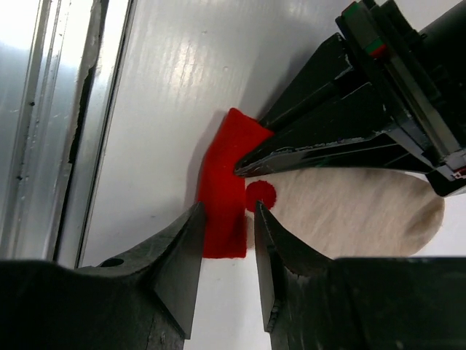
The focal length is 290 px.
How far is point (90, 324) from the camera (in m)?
0.046
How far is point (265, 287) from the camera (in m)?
0.099
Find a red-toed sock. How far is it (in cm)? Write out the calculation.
Location: (222, 191)
Edges: (213, 257), (245, 115)
Apparent size = sqrt((245 - 213)^2 + (257 - 115)^2) = 146 px
True size: about 8.2 cm
Distance from the camera = focal length * true size / apparent size = 290 * 8.2 / 146 = 16.3 cm
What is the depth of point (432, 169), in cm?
17.3
